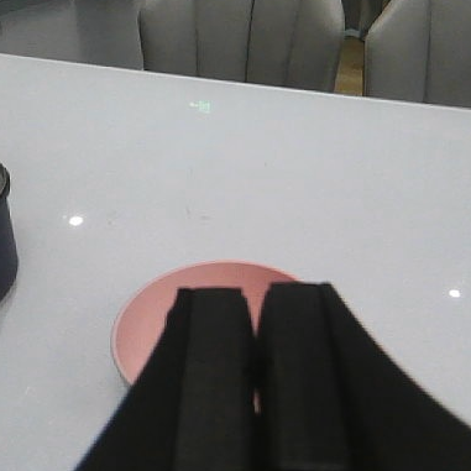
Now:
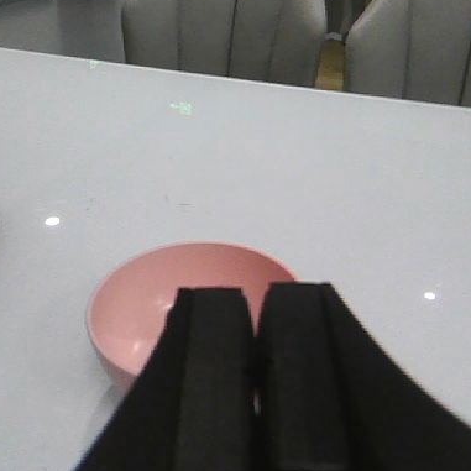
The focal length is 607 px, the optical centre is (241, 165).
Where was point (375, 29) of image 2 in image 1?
[393, 30]
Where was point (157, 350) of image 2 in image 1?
on the gripper
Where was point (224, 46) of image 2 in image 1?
[241, 50]
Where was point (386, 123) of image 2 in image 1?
[407, 128]
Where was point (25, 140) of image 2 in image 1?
[46, 152]
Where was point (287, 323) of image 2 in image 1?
on the gripper
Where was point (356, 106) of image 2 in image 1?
[376, 112]
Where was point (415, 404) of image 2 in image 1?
on the gripper
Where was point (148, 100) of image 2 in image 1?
[167, 109]
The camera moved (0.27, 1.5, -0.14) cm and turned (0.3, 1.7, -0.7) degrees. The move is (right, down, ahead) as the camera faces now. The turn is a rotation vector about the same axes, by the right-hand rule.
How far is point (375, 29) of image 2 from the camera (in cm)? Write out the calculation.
Match in image 1: (393, 30)
Lens distortion: small
With the camera's turn undone = (393, 30) rotated by (-0.3, -1.7, 0.7) degrees = (375, 36)
Shift in y = 36 − 29 = 7 px, too small to triangulate
Depth by eye ≈ 122.6 cm
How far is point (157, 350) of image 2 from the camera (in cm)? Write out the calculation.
Match in image 1: it moves with the camera, so can't triangulate
Depth by eye ≈ 9.2 cm
